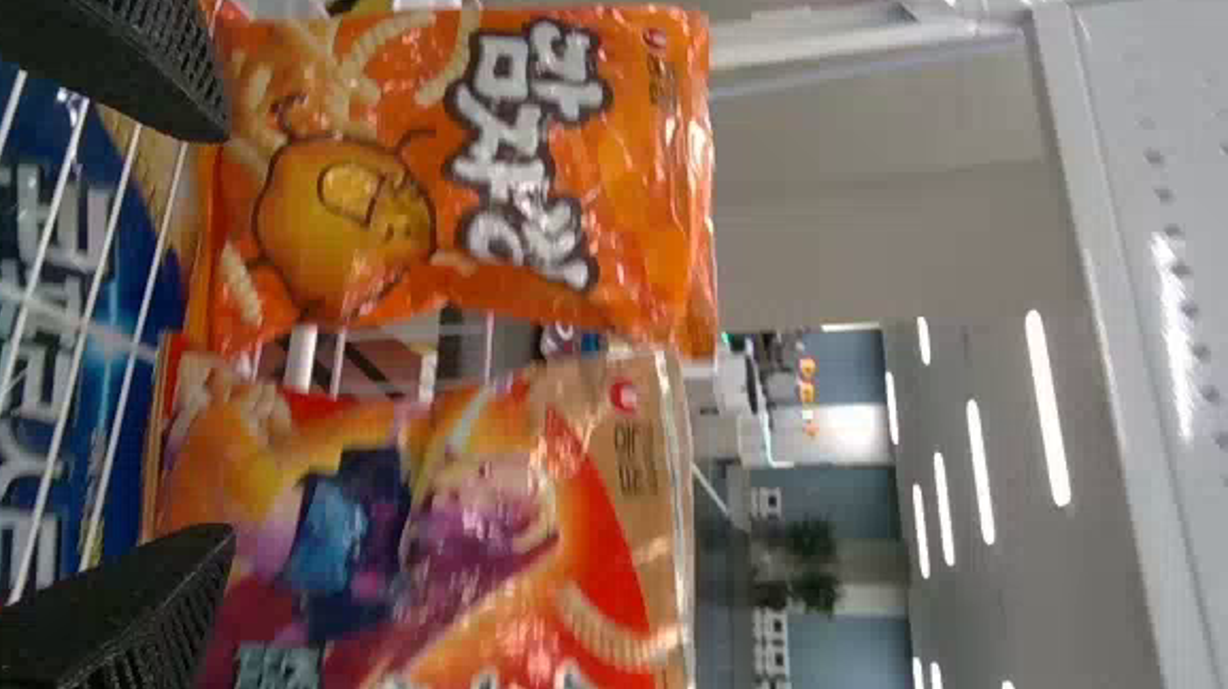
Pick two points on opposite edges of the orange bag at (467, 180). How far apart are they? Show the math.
Physical size ≈ 21.5 cm
Endpoints: (199, 179), (710, 181)
Size in pixels = √((710 − 199)² + (181 − 179)²) = 511 px
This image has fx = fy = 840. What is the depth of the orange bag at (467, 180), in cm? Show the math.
Distance = focal length × physical size / size in pixels = 840 × 21.5 / 511 = 35.3 cm
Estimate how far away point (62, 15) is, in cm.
12.0
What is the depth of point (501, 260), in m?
0.334
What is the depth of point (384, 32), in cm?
34.9
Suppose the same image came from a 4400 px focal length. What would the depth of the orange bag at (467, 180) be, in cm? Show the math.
Distance = focal length × physical size / size in pixels = 4400 × 21.5 / 511 = 185.1 cm
